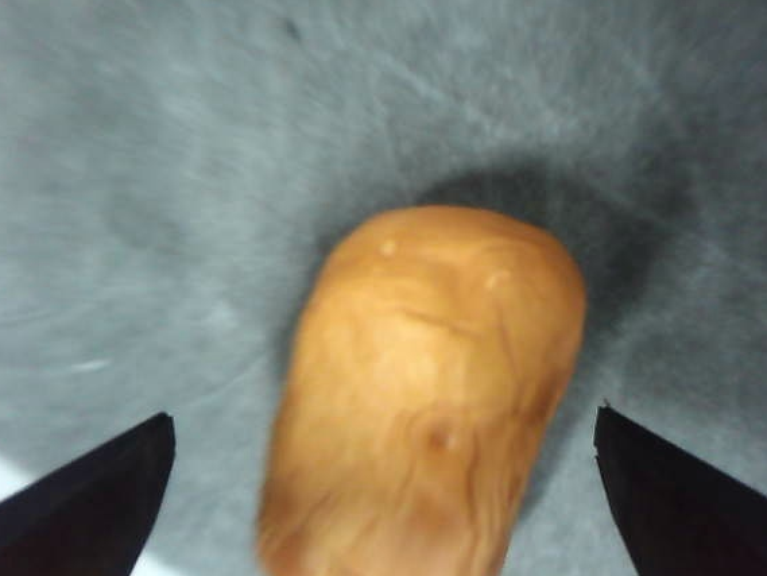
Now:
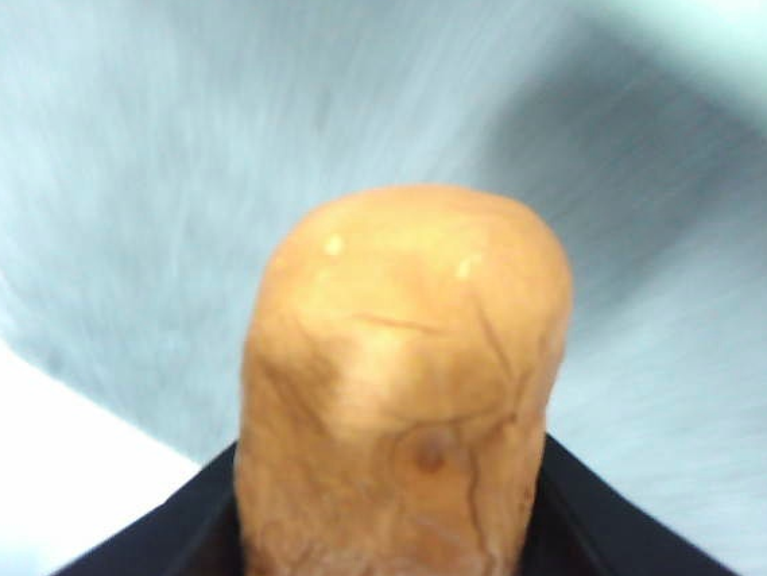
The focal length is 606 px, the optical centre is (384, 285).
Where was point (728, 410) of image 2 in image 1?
out of view
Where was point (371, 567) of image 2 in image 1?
moved
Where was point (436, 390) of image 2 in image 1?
moved
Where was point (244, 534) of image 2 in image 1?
on the gripper
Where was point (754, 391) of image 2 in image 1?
out of view
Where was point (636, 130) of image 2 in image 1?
out of view
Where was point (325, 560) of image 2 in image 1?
moved
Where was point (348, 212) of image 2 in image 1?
moved
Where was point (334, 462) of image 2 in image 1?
moved
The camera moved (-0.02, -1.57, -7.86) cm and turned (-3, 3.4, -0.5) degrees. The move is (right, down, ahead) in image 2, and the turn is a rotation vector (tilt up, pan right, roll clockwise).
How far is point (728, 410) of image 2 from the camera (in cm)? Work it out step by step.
In image 1: out of view, so can't triangulate
Depth by eye ≈ 20.4 cm
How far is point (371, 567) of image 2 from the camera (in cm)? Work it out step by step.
In image 1: it moved, so can't triangulate
Depth by eye ≈ 7.3 cm
